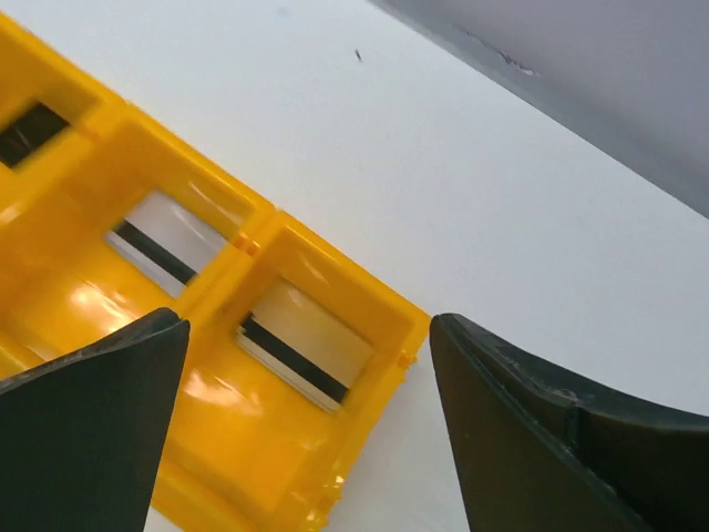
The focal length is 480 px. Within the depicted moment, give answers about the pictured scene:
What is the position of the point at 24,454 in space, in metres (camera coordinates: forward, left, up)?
(0.065, 0.048, -0.027)

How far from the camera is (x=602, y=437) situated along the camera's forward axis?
0.218 feet

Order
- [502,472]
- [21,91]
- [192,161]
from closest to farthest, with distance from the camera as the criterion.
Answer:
[502,472] < [192,161] < [21,91]

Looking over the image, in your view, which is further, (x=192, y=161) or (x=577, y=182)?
(x=577, y=182)

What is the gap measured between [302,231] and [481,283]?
0.591ft

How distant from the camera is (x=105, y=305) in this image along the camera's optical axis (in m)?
0.319

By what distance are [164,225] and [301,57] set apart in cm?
21.8

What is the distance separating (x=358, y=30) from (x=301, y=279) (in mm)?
290

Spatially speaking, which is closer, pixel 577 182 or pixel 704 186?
pixel 577 182

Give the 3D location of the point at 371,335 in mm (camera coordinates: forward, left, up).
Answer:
(333, -11, -48)

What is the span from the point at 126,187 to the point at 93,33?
185mm

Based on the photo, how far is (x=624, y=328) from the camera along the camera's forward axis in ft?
1.390

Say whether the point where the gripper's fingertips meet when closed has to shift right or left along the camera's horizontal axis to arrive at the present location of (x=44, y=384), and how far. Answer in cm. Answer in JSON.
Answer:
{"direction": "left", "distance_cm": 4.0}

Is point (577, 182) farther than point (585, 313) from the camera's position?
Yes

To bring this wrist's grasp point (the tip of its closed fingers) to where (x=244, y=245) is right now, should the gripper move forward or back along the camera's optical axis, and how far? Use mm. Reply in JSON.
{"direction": "forward", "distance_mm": 135}

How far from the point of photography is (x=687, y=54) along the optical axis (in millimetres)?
431

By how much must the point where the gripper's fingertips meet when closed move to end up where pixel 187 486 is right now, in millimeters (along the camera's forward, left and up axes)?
(111, 79, -106)

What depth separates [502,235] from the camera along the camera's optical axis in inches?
16.84

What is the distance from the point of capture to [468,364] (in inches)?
4.75

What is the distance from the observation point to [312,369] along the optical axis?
0.336 m

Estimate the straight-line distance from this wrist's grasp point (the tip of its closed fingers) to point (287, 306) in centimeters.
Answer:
20.2

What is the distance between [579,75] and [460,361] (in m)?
0.471

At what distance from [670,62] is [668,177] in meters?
0.117

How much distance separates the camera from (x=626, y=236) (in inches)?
18.19

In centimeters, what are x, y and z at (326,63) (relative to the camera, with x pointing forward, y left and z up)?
(45.4, 2.8, 19.3)

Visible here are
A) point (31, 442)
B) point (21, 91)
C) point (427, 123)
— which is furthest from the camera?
point (427, 123)

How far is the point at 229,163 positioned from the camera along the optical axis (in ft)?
1.274
